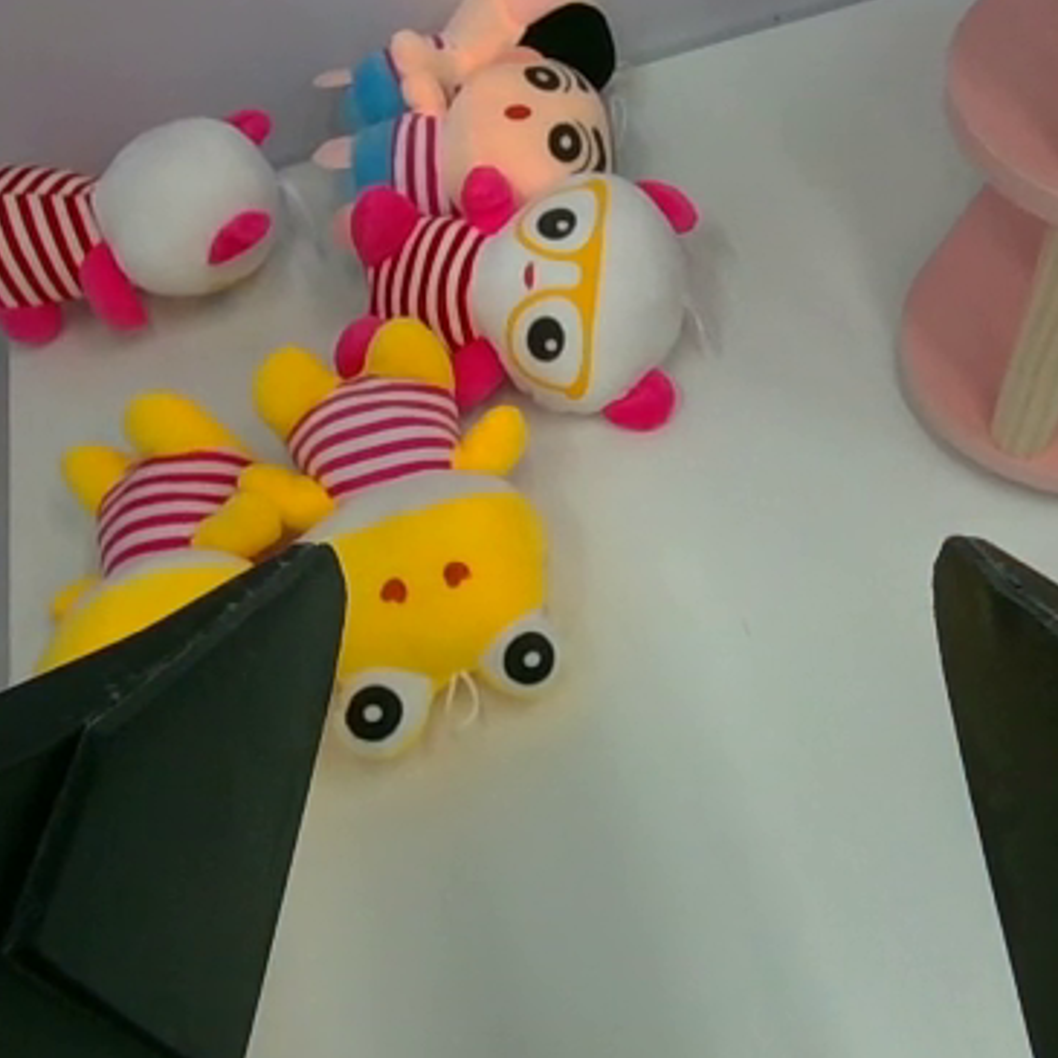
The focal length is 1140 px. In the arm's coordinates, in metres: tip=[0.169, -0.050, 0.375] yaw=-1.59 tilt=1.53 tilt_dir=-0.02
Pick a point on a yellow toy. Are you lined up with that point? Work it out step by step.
Yellow toy: at (442, 546)
Spot straight below the gripper: (734, 1051)
Error right in the picture ≈ -0.112 m
Error up in the picture ≈ 0.180 m
Picture right, in the arm's axes = (cos(yaw), sin(yaw)) = (cos(-1.59), sin(-1.59)) = (-0.019, -1.000)
Picture up, in the arm's axes = (-sin(yaw), cos(yaw)) = (1.000, -0.019)
Move = error right · picture right + error up · picture up = -0.112 · (-0.019, -1.000) + 0.180 · (1.000, -0.019) = (0.182, 0.109) m
New position = tip + move = (0.169, -0.050) + (0.182, 0.109) = (0.351, 0.059) m
Distance to move = √(0.182² + 0.109²) = 0.212 m
Lined up (within 0.02 m)? 0.212 ≥ 0.02, so no
